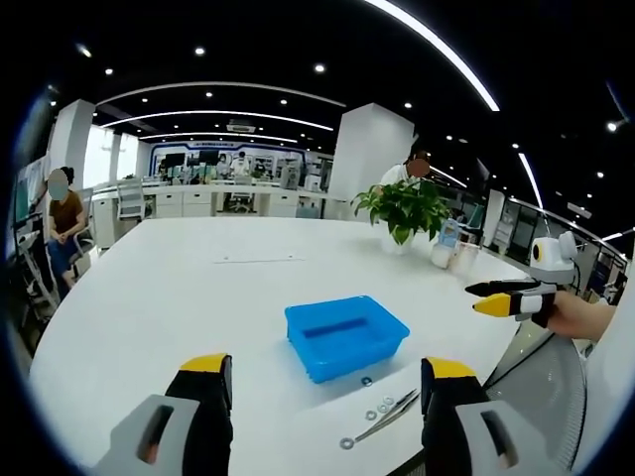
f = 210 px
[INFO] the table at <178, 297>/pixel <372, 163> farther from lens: Pixel <372, 163>.
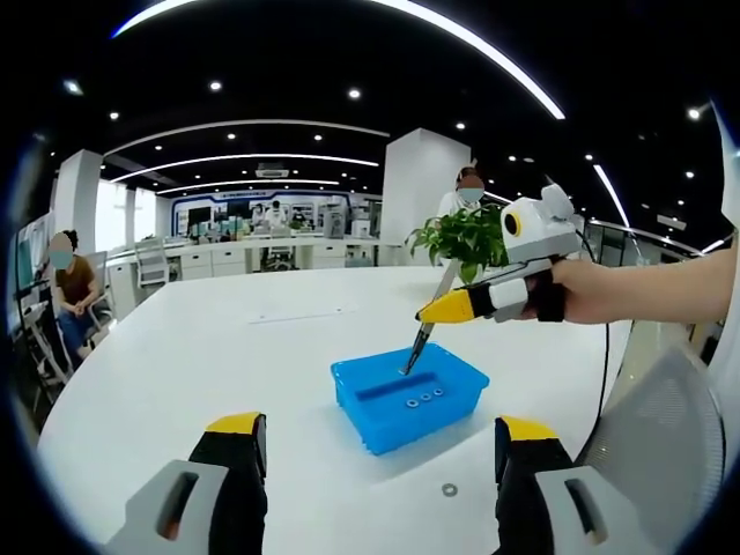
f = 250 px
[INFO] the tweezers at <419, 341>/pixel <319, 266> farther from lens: Pixel <319, 266>.
